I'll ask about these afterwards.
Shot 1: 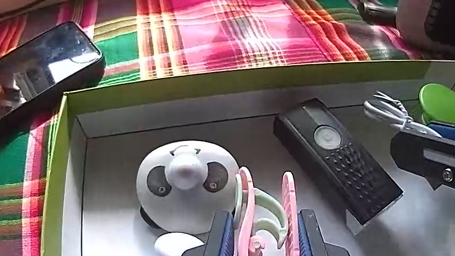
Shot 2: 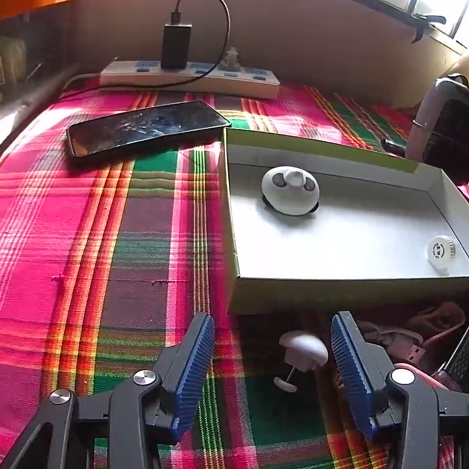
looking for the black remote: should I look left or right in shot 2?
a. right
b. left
a
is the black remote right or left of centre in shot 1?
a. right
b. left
a
